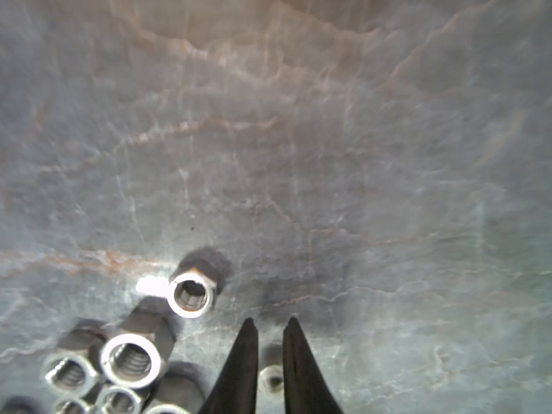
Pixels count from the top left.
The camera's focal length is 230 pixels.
point (258, 167) further from lens than point (522, 346)
[a] No
[b] Yes
[a]
How far from the camera would you say point (469, 56) is?
[a] 1.2 inches
[b] 2.0 inches
[c] 3.4 inches
[d] 5.7 inches
[c]
How far is point (461, 25) from me, looking through this camera?
[a] 3.3 inches
[b] 0.8 inches
[c] 6.8 inches
[d] 1.6 inches
[a]
what depth is point (139, 295) at
[a] 3.8 inches
[b] 2.3 inches
[a]
need distance point (469, 56) to point (522, 346)
[a] 7.3 inches
[b] 5.0 inches
[c] 3.4 inches
[d] 10.8 inches
[b]
